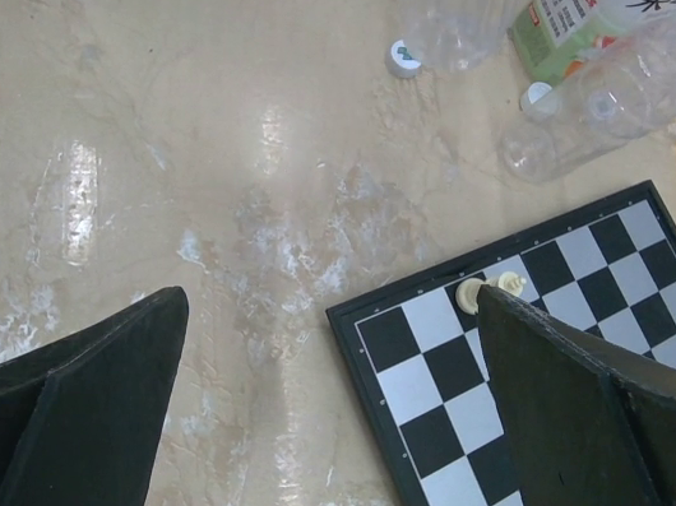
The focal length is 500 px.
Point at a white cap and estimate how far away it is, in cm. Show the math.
Position in the image: (403, 65)
Edges: (390, 49), (413, 77)
Size in pixels = sqrt((413 - 390)^2 + (77 - 49)^2) = 36 px
True size ≈ 2.9 cm
Distance from the camera = focal length * true size / size in pixels = 500 * 2.9 / 36 = 40.3 cm
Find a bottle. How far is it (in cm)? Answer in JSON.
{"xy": [663, 72], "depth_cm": 28.5}
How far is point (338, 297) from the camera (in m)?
0.358
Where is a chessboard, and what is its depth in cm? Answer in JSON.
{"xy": [610, 268], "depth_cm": 39.8}
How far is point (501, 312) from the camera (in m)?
0.129
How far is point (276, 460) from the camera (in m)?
0.318
